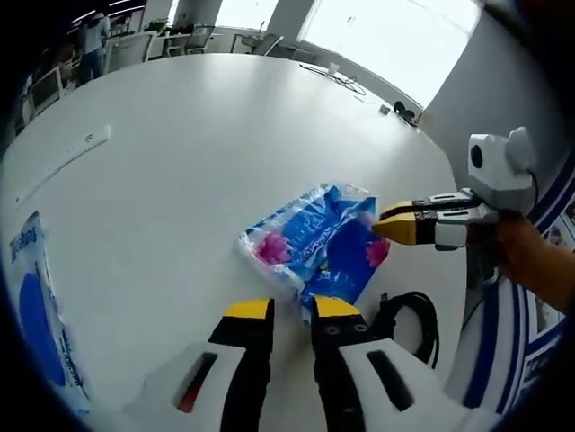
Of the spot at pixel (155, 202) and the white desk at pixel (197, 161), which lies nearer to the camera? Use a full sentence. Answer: From the camera's viewpoint, the closer of the spot at pixel (155, 202) and the white desk at pixel (197, 161) is the spot at pixel (155, 202).
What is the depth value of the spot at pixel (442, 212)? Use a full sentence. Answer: The spot at pixel (442, 212) has a depth from the camera of 138 millimeters.
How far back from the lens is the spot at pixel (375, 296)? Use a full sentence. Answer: Seen from the camera, the spot at pixel (375, 296) lies at a depth of 163 millimeters.
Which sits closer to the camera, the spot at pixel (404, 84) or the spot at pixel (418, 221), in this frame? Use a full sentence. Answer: Of the spot at pixel (404, 84) and the spot at pixel (418, 221), the lower depth value goes to the spot at pixel (418, 221).
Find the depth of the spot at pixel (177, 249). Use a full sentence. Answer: The distance between the camera and the spot at pixel (177, 249) comes out to 127 millimeters.
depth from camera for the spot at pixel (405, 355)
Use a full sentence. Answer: The distance between the lens and the spot at pixel (405, 355) is 47 millimeters.
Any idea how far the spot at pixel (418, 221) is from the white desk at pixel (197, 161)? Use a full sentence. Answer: The distance of the spot at pixel (418, 221) from the white desk at pixel (197, 161) is about 231 millimeters.
